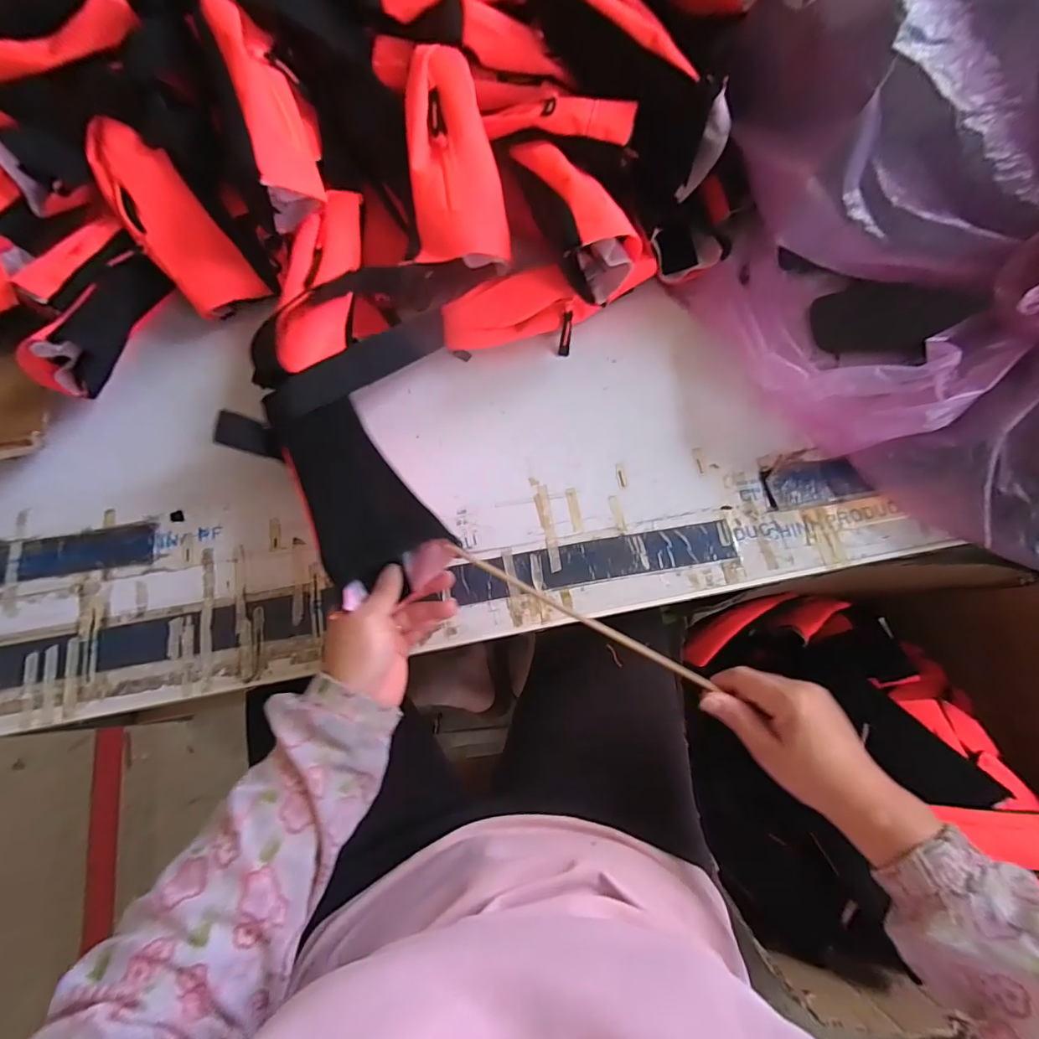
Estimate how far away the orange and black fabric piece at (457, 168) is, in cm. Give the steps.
Edge pixels: (447, 45), (466, 262)
Actual size ≈ 21.4 cm
Size in pixels = sqrt((466 - 447)^2 + (262 - 45)^2) = 218 px
Focal length ≈ 490 px
Depth = focal length * actual size / size in pixels = 490 * 21.4 / 218 = 48.1 cm
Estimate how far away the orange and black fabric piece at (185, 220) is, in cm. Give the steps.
Edge pixels: (91, 121), (232, 308)
Actual size ≈ 24.3 cm
Size in pixels = sqrt((232 - 91)^2 + (308 - 121)^2) = 234 px
Depth = focal length * actual size / size in pixels = 490 * 24.3 / 234 = 50.9 cm
